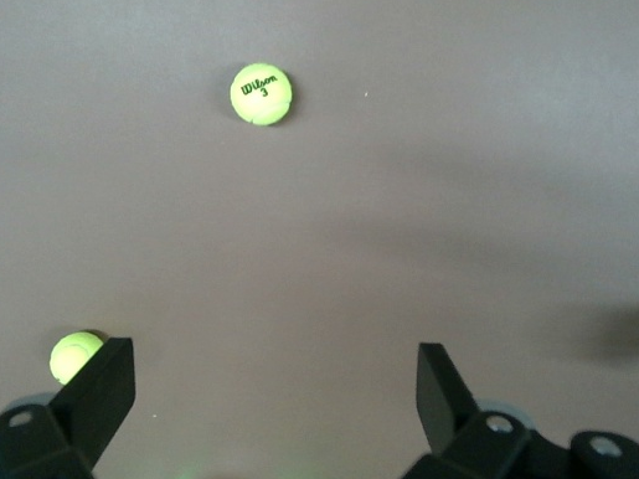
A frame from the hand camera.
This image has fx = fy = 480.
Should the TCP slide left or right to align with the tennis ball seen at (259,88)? left
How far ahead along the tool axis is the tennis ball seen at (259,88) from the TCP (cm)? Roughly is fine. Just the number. 37
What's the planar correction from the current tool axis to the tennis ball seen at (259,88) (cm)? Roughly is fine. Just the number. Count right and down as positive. -4, -14
